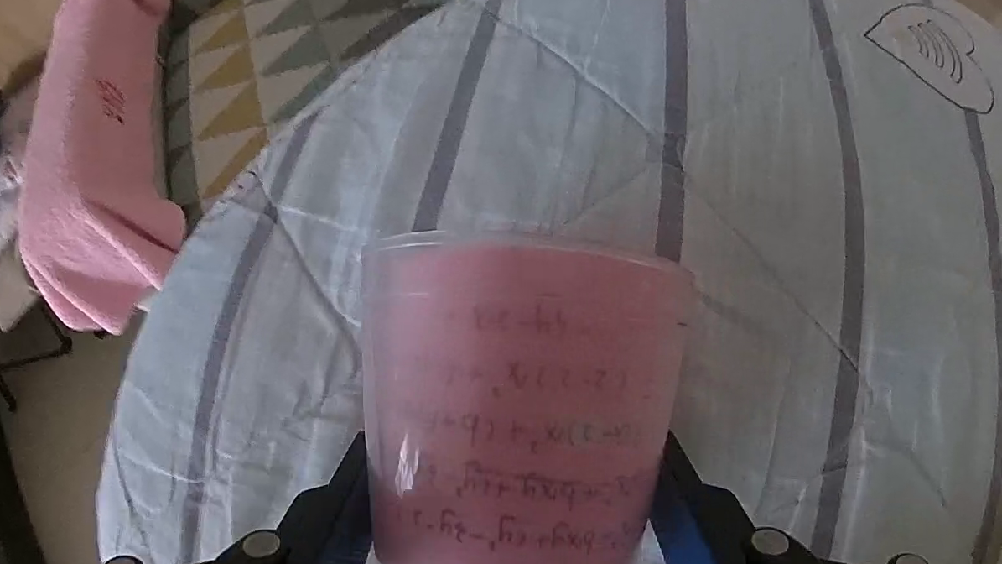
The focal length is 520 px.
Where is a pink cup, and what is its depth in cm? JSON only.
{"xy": [520, 363], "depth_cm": 8.2}
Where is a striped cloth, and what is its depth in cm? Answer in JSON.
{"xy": [934, 295], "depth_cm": 12.2}
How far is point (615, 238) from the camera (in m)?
0.141
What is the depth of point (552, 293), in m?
0.081
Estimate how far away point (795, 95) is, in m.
0.145
